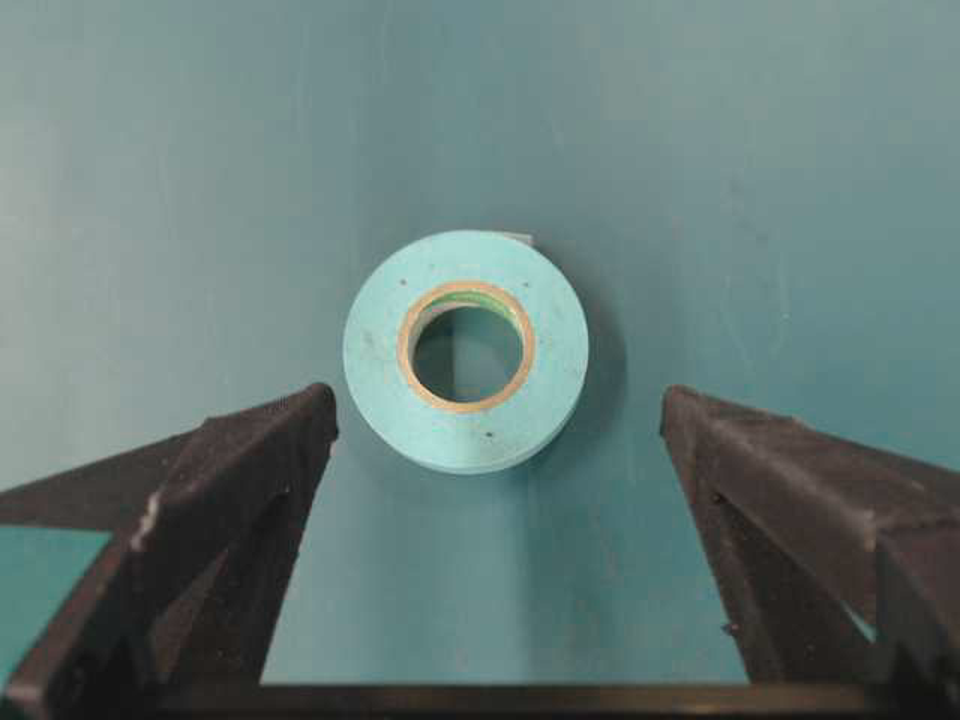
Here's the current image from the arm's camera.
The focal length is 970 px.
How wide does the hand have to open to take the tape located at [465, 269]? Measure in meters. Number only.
0.052
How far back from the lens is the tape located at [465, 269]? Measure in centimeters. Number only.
21.5
